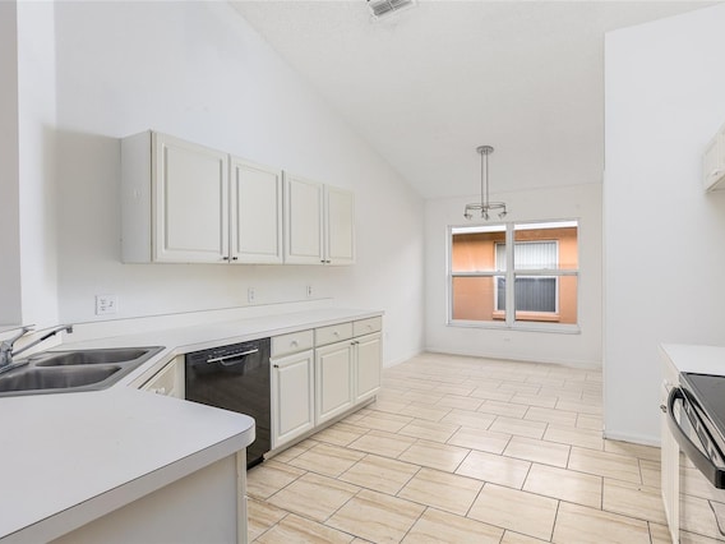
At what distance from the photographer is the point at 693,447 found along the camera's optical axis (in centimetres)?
115

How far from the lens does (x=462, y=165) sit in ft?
17.6

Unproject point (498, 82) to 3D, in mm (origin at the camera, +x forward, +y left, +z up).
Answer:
(3806, -1271, 1770)

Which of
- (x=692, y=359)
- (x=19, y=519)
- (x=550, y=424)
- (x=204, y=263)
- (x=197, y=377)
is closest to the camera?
(x=19, y=519)

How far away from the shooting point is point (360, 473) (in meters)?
2.66

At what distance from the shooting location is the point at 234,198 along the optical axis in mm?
2877

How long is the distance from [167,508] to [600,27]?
3959 mm

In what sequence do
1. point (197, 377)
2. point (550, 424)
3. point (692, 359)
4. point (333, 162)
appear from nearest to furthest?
point (692, 359) → point (197, 377) → point (550, 424) → point (333, 162)

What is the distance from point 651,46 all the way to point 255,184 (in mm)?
3099

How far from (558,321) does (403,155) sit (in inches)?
126

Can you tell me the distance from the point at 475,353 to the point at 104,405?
5.65m

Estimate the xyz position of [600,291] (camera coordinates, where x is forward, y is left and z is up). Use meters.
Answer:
(5.35, -3.14, -0.26)

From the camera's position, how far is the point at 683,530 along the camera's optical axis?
4.80 feet

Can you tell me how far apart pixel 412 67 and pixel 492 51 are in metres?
0.71

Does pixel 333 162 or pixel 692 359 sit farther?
pixel 333 162

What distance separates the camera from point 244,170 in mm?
2966

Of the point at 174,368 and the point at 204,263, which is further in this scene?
the point at 204,263

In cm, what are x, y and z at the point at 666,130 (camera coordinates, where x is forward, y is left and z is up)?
(295, -222, 103)

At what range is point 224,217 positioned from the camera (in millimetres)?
2802

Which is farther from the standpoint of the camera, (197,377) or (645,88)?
(645,88)

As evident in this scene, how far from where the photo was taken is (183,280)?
2949 mm

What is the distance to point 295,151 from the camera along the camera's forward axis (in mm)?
3995

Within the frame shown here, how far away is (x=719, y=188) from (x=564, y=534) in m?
2.44
